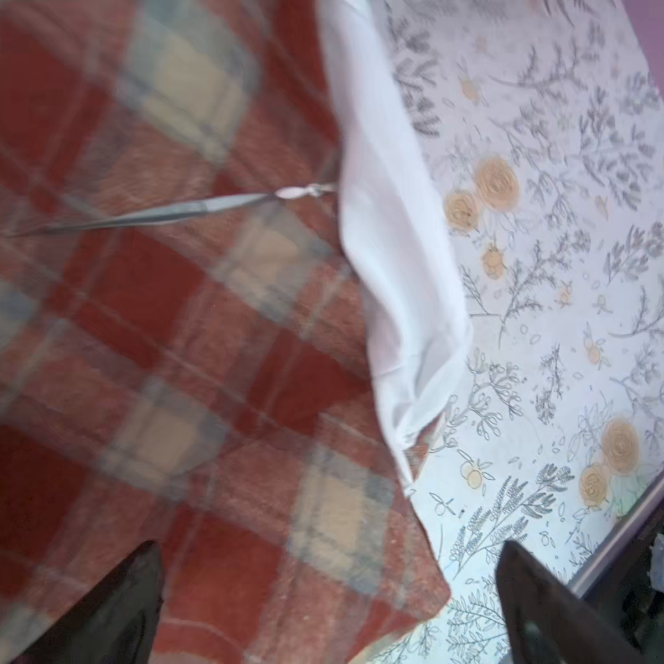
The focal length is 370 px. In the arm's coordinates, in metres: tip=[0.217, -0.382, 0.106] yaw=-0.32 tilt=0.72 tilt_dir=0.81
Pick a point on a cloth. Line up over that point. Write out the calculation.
Cloth: pixel (76, 395)
Where the gripper would land: (269, 502)
Gap right in the image ≈ -0.077 m
Gap up in the image ≈ 0.043 m
Image right, in the arm's axes = (cos(yaw), sin(yaw)) = (cos(-0.32), sin(-0.32)) = (0.949, -0.315)
Image up, in the arm's axes = (-sin(yaw), cos(yaw)) = (0.315, 0.949)
Move = gap right × image right + gap up × image up = -0.077 × (0.949, -0.315) + 0.043 × (0.315, 0.949) = (-0.060, 0.065) m
New position = tip + move = (0.217, -0.382) + (-0.060, 0.065) = (0.157, -0.317) m
Length of the move = √((-0.060)² + 0.065²) = 0.088 m
Lined up before the move (within 0.02 m)? 0.088 ≥ 0.02, so no
